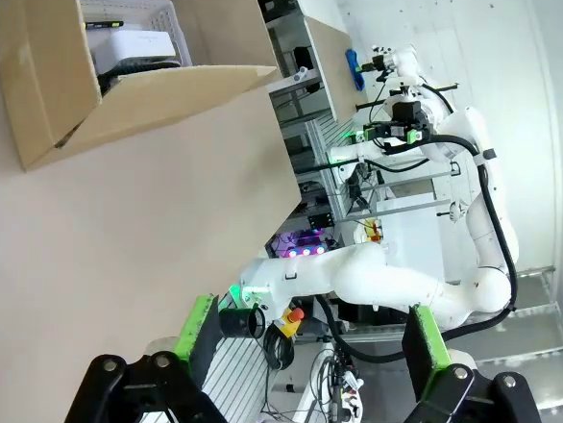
Can you see whether the surface at x=350, y=193 or the surface at x=349, y=12 is farther from the camera? Use a full sentence. Comparing the surface at x=349, y=12 and the surface at x=350, y=193, the more distant object is the surface at x=349, y=12.
Can you see whether the surface at x=396, y=255 or the surface at x=354, y=407 is farther from the camera? Use a full sentence. Comparing the surface at x=354, y=407 and the surface at x=396, y=255, the more distant object is the surface at x=396, y=255.
Can you see whether the surface at x=533, y=363 or the surface at x=85, y=228 is farther from the camera? Use a full sentence. Comparing the surface at x=85, y=228 and the surface at x=533, y=363, the more distant object is the surface at x=533, y=363.
From the surface at x=75, y=364, how far is the surface at x=354, y=407 in metres? Use a full sentence. The Euclidean distance from the surface at x=75, y=364 to the surface at x=354, y=407 measures 1.16 metres.
Find the distance between the surface at x=75, y=364 and the camera. In metres, please. Use a full sentence. From where the picture was taken, the surface at x=75, y=364 is about 0.37 metres away.
Estimate the real-world distance between the surface at x=533, y=363 and the surface at x=396, y=255. In metres, please. Use a full sentence. Measured point to point, the surface at x=533, y=363 and the surface at x=396, y=255 are 1.69 metres apart.
Give an estimate of the distance between the surface at x=350, y=193 and the surface at x=349, y=12. In metres, please. Use a full sentence. A straight line from the surface at x=350, y=193 to the surface at x=349, y=12 would be 1.78 metres long.
